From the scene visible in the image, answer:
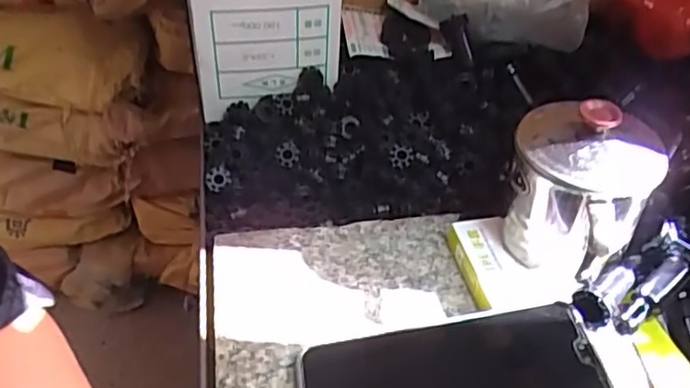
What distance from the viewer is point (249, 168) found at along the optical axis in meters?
0.512

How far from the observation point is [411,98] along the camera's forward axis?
51.6cm

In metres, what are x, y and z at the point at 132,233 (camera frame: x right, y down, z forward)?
(-0.455, 0.086, 1.384)

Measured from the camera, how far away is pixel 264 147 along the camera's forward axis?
515 mm

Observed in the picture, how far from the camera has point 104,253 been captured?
4.620 feet

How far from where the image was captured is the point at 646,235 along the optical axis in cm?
41.1

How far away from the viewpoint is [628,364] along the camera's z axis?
1.161 ft

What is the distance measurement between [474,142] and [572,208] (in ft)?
0.435

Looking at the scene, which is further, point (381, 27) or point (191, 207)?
point (191, 207)

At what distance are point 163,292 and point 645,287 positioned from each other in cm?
120.3

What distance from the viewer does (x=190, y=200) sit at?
1.328 metres

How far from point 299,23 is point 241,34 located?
4.6cm

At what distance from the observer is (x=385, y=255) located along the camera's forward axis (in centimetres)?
44.3

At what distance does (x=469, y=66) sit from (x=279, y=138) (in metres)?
0.174

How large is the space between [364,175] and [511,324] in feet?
0.628

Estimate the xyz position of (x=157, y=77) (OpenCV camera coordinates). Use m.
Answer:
(-0.339, -0.211, 1.173)

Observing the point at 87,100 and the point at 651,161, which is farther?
the point at 87,100

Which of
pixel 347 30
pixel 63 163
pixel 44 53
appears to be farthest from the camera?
pixel 63 163

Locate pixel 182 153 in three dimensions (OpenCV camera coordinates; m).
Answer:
(-0.308, -0.078, 1.228)

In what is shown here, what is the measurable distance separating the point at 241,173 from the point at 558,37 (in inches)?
11.39

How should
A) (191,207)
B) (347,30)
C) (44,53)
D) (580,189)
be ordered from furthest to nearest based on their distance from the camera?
(191,207) > (44,53) > (347,30) > (580,189)

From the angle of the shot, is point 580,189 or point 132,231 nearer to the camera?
point 580,189

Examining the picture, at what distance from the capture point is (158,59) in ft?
3.678
